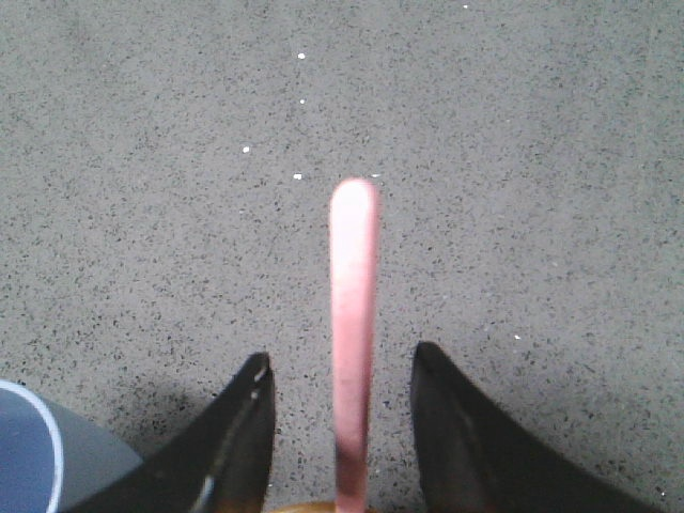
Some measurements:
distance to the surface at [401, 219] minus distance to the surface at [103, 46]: -12 centimetres
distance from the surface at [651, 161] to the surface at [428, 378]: 29 centimetres
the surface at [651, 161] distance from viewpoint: 32 centimetres
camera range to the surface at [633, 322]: 28 centimetres
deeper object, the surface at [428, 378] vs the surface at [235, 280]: the surface at [235, 280]
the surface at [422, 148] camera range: 35 centimetres
